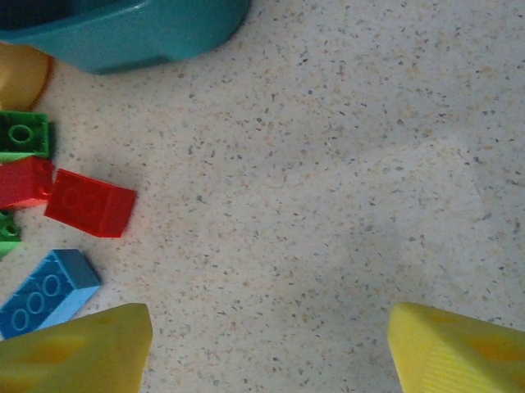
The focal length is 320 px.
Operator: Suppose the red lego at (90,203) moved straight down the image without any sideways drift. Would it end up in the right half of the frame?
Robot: no
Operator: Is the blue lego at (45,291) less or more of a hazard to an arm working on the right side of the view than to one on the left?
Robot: less
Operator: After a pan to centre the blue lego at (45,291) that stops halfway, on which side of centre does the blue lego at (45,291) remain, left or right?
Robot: left
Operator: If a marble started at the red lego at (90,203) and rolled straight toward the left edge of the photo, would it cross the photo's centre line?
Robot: no
